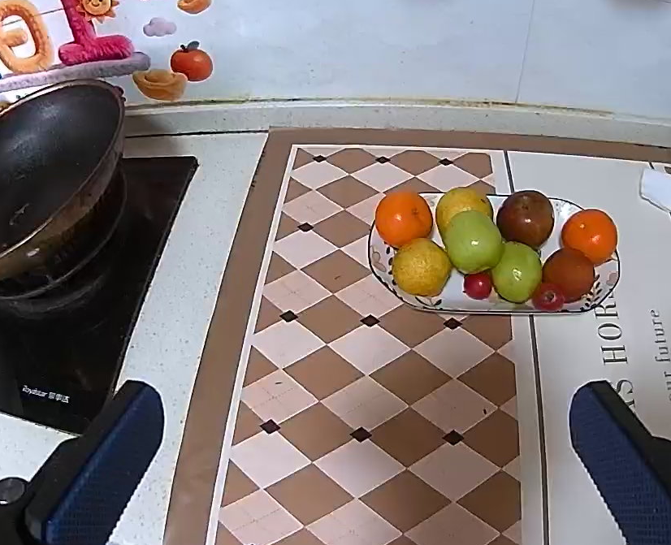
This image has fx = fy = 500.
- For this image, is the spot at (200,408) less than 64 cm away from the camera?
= Yes.
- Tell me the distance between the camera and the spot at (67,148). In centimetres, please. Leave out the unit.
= 56.7
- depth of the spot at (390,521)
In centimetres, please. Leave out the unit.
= 38.5
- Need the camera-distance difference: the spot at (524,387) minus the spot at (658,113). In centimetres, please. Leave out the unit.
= -14.4
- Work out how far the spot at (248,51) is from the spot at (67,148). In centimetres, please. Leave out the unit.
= 27.3
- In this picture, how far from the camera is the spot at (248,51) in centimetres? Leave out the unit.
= 60.1
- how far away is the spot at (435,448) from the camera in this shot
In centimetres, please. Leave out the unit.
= 42.1
